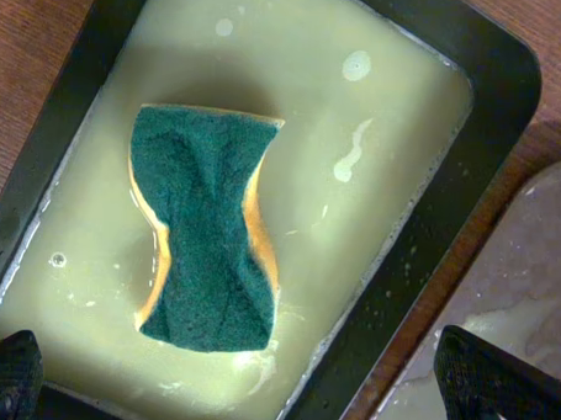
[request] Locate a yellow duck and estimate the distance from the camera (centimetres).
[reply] not in the image
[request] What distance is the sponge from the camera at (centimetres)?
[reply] 18.1 cm
